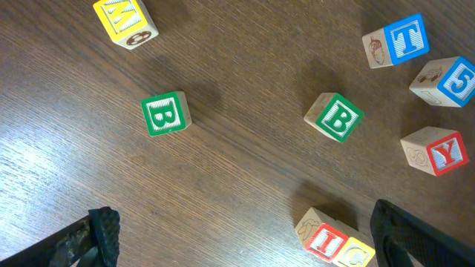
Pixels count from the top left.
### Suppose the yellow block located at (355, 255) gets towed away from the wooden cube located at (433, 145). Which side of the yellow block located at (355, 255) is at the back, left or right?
Right

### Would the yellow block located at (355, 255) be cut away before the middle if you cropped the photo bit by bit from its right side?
Yes

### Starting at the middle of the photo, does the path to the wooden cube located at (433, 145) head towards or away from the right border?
Towards

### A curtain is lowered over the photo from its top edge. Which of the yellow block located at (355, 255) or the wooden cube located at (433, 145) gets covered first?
The wooden cube

